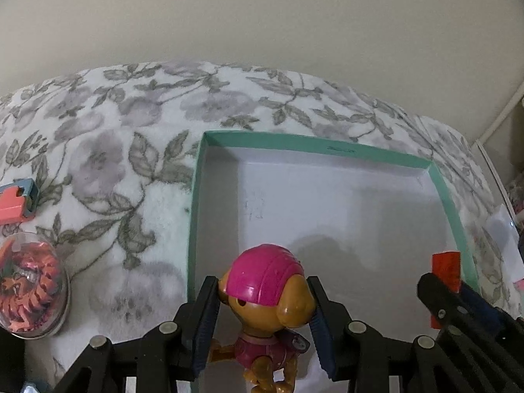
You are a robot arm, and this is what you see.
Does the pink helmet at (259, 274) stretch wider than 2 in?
No.

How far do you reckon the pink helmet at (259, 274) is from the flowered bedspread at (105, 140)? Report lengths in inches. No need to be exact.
~8 in.

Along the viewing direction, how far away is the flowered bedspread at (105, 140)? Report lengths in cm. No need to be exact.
~19 cm.

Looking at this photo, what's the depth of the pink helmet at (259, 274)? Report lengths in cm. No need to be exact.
~9 cm.

